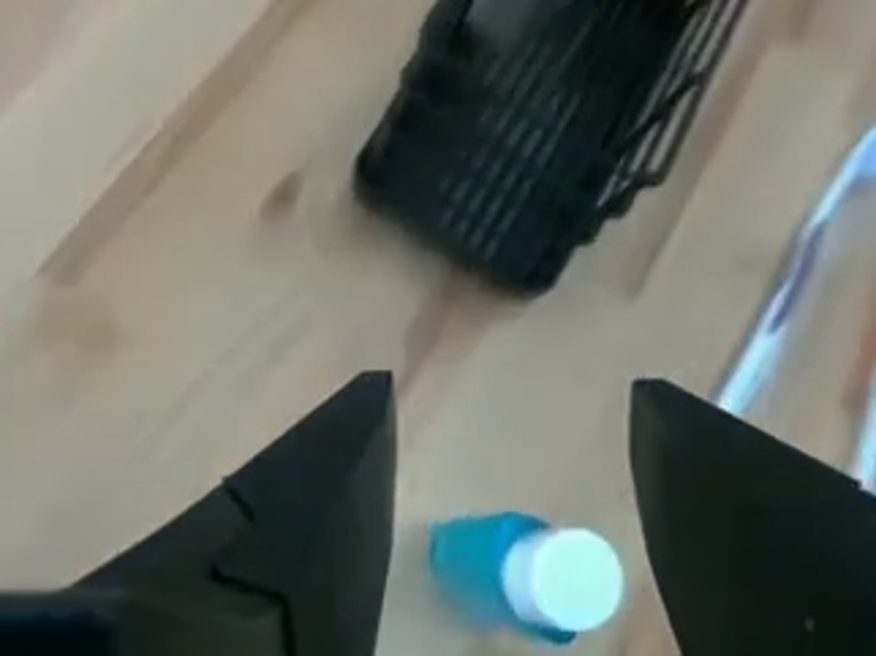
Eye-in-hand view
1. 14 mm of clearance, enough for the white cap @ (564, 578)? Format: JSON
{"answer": false}
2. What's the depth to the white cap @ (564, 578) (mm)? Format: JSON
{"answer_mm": 205}
